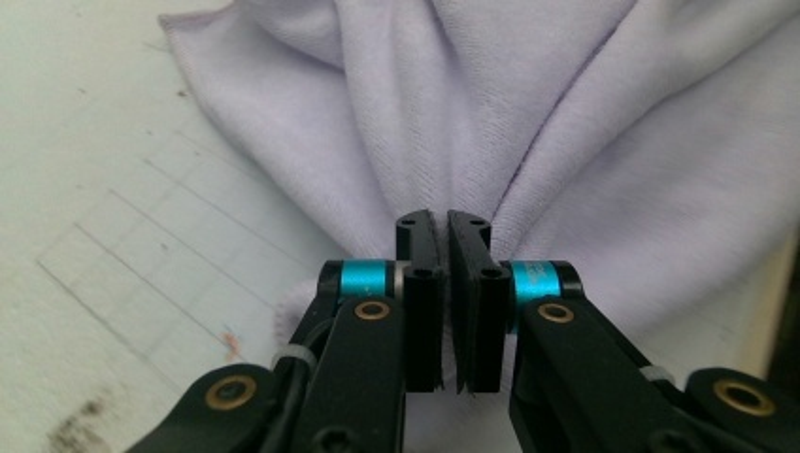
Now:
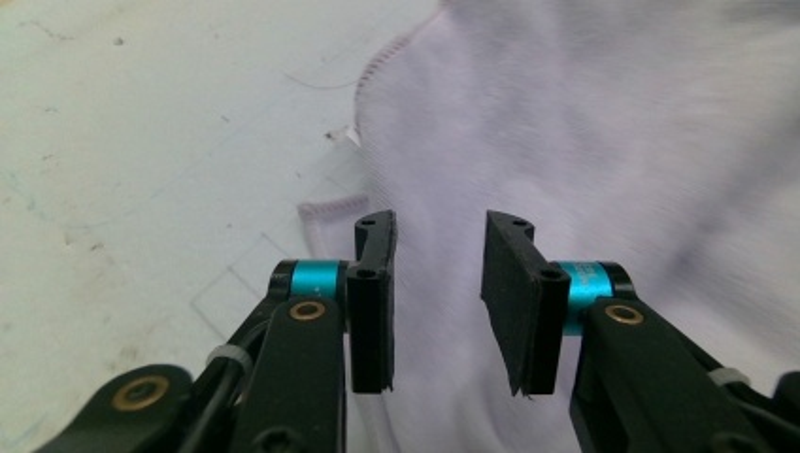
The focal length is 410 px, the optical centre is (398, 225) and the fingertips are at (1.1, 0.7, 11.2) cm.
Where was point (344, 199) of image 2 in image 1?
[191, 148]
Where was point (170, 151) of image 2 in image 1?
[26, 127]
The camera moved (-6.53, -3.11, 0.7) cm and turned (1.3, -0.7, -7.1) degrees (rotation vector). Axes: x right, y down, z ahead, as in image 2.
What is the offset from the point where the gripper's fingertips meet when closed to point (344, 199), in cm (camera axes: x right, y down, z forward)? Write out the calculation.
Match in image 1: (191, 148)
Lens distortion: small
With the camera's turn undone = (191, 148) rotated by (-1.3, 0.7, 7.1) degrees = (209, 134)
Shift in x = 209 - 344 = -135 px
Pixels from centre = 209 - 398 = -189 px
Depth = (focal length * move right - pixels from centre * move ahead) / shift = (410 * (-6.53) - (-189) * 0.7) / (-135) = (-2677.3 - (-132.3)) / (-135) = -2545 / (-135) = 18.9 cm
Right of the camera = (x - centre x) * depth / focal length = (344 - 398) * 18.9 / 410 = -2.5 cm
Down from the camera = (y - centre y) * depth / focal length = (199 - 225) * 18.9 / 410 = -1.2 cm
Offset = (right, down, depth) - fingertips = (-2.5, -1.2, 18.9) - (1.1, 0.7, 11.2) = (-3.6, -1.9, 7.7) cm
Between the fingers? no
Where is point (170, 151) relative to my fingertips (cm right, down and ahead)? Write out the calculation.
Match in image 1: (26, 127)
Lens distortion: small
With the camera's turn undone = (26, 127) rotated by (-1.3, 0.7, 7.1) degrees = (51, 94)
Shift in x = 51 - 170 = -119 px
Pixels from centre = 51 - 398 = -347 px
Depth = (focal length * move right - pixels from centre * move ahead) / shift = (410 * (-6.53) - (-347) * 0.7) / (-119) = (-2677.3 - (-242.9)) / (-119) = -2434.4 / (-119) = 20.5 cm
Right of the camera = (x - centre x) * depth / focal length = (170 - 398) * 20.5 / 410 = -11.4 cm
Down from the camera = (y - centre y) * depth / focal length = (151 - 225) * 20.5 / 410 = -3.7 cm
Offset = (right, down, depth) - fingertips = (-11.4, -3.7, 20.5) - (1.1, 0.7, 11.2) = (-12.5, -4.4, 9.3) cm
Between the fingers? no
